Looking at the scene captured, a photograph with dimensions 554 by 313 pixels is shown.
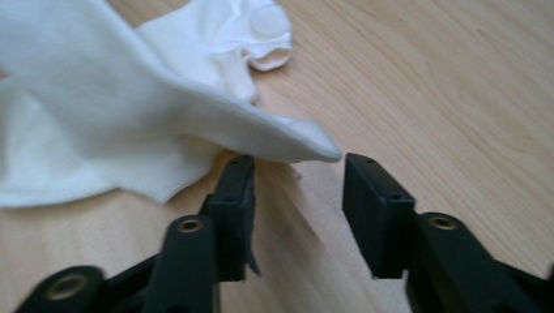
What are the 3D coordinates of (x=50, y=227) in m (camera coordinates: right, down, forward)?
(-0.093, 0.029, 0.116)

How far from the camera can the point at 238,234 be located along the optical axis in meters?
0.066

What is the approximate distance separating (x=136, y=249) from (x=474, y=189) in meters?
0.164

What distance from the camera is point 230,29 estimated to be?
0.579ft

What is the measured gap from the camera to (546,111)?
0.579 ft

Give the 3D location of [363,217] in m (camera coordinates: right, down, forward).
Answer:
(0.024, 0.017, 0.079)

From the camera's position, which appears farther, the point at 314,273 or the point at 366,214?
the point at 314,273

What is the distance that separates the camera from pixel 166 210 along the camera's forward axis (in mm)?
112

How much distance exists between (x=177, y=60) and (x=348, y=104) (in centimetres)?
10.0

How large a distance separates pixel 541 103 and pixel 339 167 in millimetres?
147

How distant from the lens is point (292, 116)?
154 mm

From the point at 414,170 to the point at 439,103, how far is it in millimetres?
53

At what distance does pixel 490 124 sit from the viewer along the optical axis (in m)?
0.167

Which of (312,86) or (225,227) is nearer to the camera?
(225,227)

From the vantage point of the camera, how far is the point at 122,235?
0.117 meters

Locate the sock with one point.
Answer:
(132,110)

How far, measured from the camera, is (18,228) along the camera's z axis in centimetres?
11.4

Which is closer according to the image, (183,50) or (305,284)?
(305,284)
